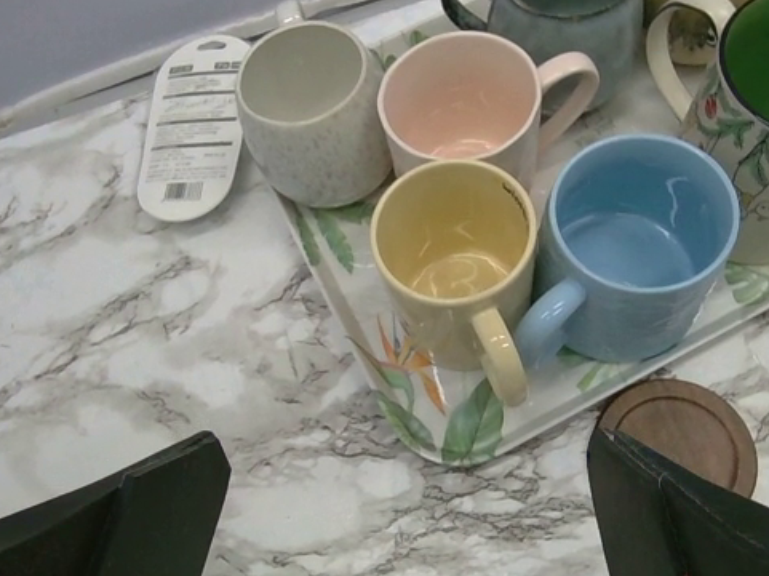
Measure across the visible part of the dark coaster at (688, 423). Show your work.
Physical size ≈ 7.9 cm
Edge pixels: (623, 393), (756, 459)
Apparent size = √((756 - 623)² + (459 - 393)²) = 148 px
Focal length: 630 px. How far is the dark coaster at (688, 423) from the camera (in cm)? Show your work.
Depth = focal length · physical size / apparent size = 630 · 7.9 / 148 = 33.6 cm
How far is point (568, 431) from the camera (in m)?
0.364
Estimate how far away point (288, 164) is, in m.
0.367
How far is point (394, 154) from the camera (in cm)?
34.3
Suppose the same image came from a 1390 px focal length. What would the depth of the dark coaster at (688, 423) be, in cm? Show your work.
Depth = focal length · physical size / apparent size = 1390 · 7.9 / 148 = 74.2 cm
